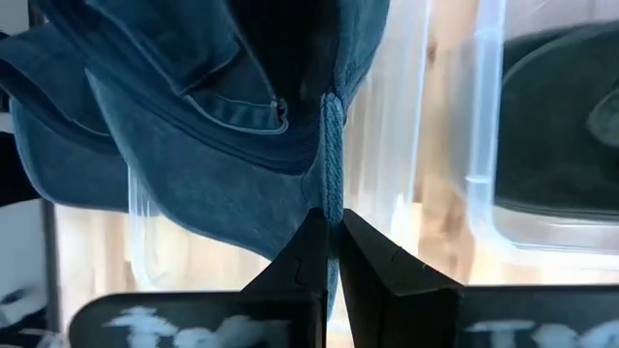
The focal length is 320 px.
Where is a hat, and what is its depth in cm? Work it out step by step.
Position in the image: (73, 163)
Opposite edges: (20, 35), (92, 208)
Size in the image = √((92 − 20)² + (208 − 35)²) = 187 px
Real size ≈ 18.8 cm
Distance = focal length × real size ÷ size in the image = 320 × 18.8 ÷ 187 = 32.2 cm
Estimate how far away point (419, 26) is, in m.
0.317
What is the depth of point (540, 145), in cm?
25.2
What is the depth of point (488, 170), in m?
0.185
